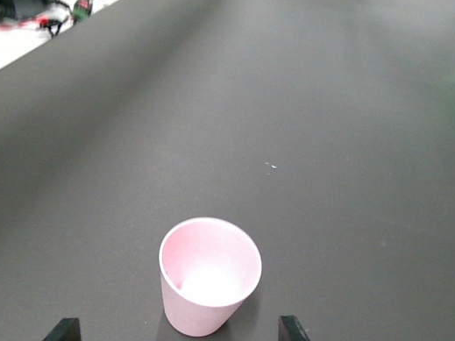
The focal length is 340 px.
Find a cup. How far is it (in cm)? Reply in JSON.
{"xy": [209, 274], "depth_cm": 31.6}
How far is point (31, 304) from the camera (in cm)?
28.3
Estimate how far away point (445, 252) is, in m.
0.40
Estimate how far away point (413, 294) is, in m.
0.36
